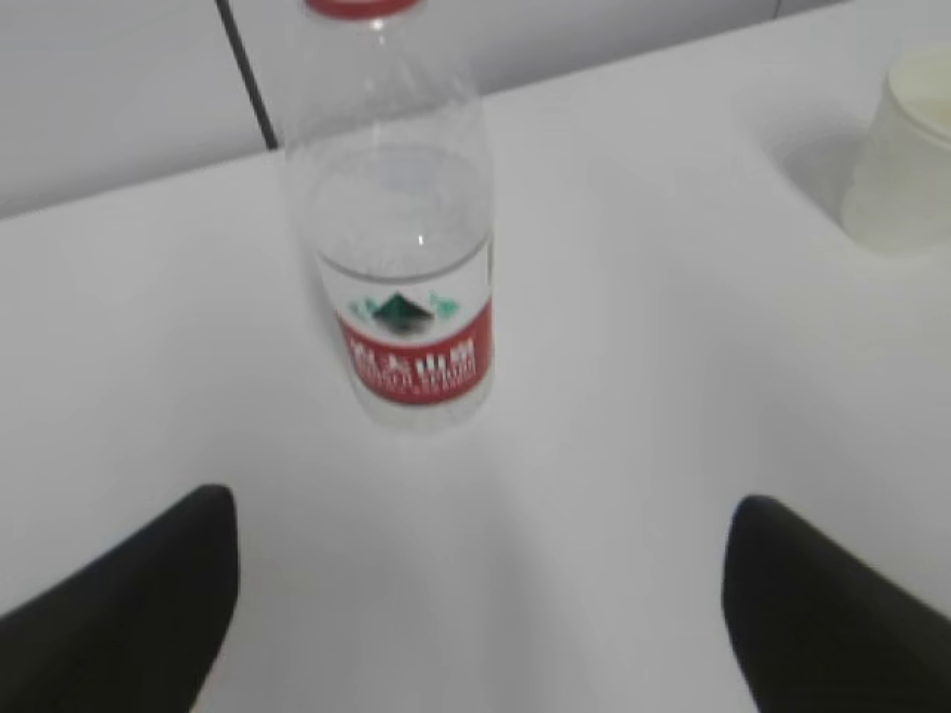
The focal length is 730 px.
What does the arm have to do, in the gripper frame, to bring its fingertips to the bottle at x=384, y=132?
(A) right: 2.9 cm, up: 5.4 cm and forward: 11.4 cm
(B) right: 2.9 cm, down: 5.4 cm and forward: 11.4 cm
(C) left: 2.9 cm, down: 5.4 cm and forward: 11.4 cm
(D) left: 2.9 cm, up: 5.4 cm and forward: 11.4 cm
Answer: D
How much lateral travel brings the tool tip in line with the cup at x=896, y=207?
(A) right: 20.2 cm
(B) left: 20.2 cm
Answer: A
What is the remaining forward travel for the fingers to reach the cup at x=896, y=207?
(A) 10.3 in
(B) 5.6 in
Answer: A
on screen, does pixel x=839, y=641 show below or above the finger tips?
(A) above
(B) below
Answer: B
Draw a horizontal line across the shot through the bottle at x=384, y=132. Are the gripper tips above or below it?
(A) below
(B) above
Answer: A
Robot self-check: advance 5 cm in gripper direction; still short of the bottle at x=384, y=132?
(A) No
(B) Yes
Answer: B
